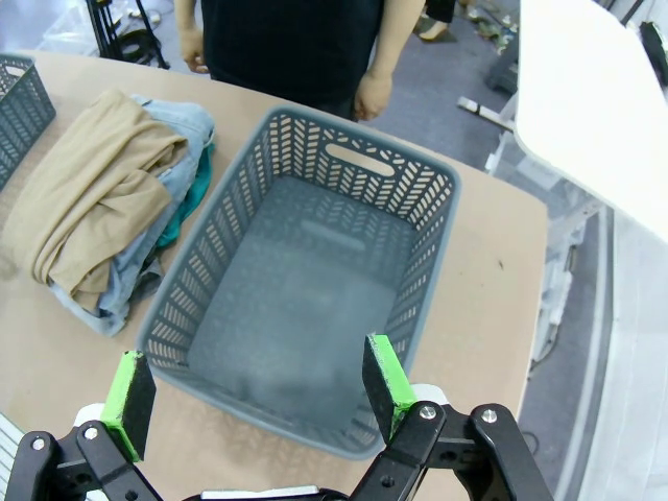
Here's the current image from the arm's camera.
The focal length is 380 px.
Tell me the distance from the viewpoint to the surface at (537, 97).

65.5 centimetres.

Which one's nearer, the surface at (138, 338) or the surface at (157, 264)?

The surface at (138, 338).

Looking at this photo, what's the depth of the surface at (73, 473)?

7.0 centimetres.

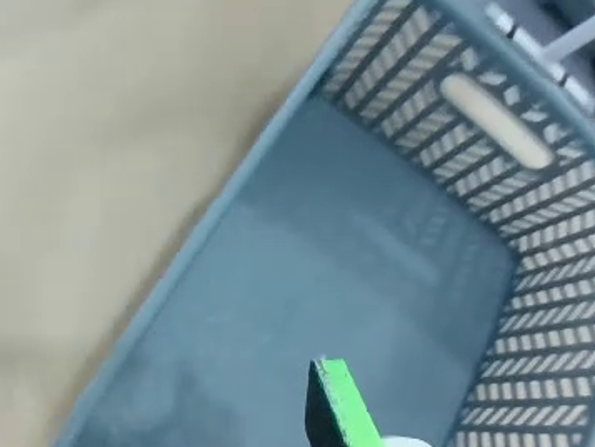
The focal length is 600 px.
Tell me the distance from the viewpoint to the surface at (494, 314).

40.3 centimetres.

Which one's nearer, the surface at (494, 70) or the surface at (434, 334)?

The surface at (494, 70).

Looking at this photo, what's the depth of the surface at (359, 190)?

38.8 centimetres.

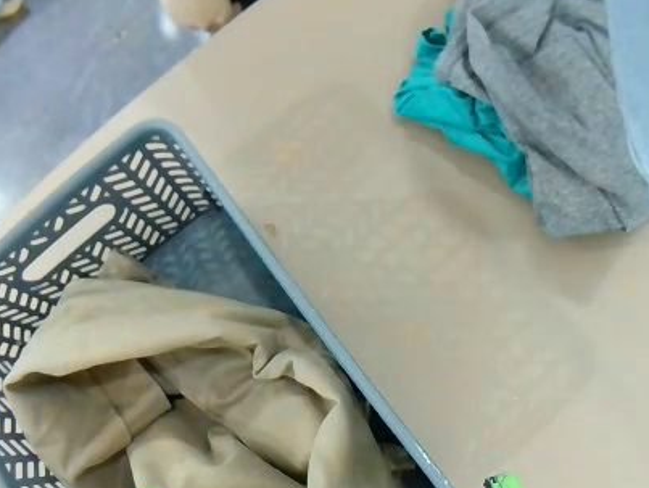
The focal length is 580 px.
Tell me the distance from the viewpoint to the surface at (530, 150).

37.6 centimetres.

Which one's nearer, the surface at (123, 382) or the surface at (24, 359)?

The surface at (24, 359).

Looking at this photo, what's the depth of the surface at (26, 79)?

165.6 centimetres.

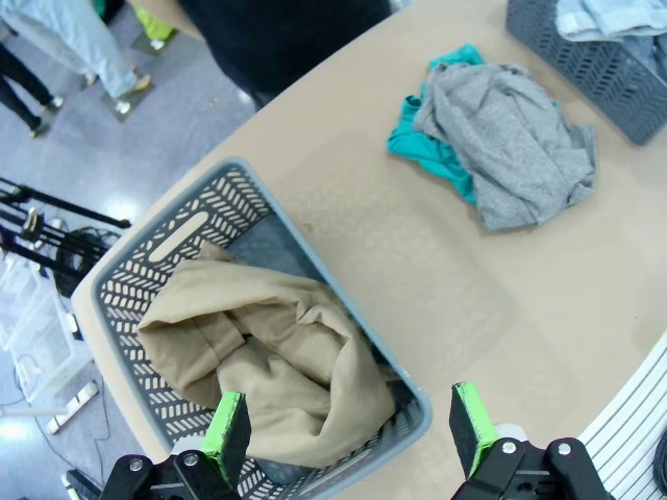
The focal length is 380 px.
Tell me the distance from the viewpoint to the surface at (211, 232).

41.6 centimetres.

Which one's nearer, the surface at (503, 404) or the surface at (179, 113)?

The surface at (503, 404).

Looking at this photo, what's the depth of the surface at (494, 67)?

39.0 centimetres.

